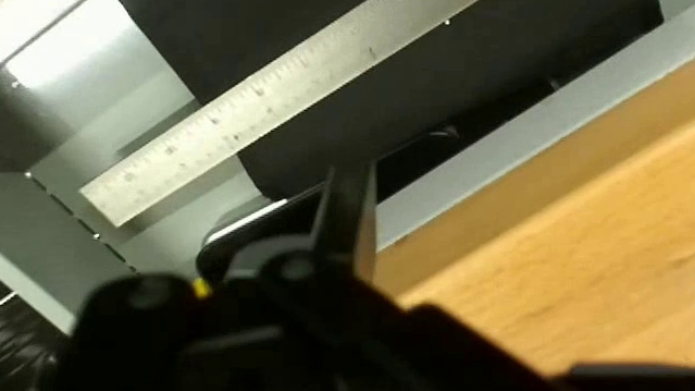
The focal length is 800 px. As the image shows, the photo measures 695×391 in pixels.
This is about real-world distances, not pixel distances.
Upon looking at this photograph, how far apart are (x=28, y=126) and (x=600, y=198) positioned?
0.273 metres

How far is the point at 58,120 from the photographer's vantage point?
0.390 metres

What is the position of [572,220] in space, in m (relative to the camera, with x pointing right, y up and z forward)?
(0.071, -0.008, 0.247)

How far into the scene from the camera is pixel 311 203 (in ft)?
1.227

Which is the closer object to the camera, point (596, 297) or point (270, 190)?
point (596, 297)

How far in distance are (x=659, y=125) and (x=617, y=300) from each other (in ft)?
0.204

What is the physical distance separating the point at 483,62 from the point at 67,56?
186mm

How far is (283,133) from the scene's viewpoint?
1.193ft

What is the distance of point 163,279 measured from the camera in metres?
0.114

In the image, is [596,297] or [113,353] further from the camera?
[596,297]

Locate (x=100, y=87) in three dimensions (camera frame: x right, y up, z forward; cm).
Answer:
(-11.1, 5.0, 37.9)

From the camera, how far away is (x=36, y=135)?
0.395 m

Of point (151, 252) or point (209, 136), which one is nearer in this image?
point (209, 136)

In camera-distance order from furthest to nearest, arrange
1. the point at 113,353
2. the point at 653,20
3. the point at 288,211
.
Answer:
the point at 288,211 → the point at 653,20 → the point at 113,353

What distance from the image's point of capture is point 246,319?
0.379ft

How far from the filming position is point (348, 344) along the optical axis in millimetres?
95

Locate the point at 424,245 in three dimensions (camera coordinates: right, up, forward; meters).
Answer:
(0.027, -0.017, 0.279)

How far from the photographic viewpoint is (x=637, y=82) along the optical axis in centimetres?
26.5

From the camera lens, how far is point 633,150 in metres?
0.239

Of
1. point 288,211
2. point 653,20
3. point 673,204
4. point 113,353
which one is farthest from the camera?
point 288,211

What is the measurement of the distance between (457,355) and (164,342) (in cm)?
3.6

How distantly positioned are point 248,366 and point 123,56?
281 mm

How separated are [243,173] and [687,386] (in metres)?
0.311
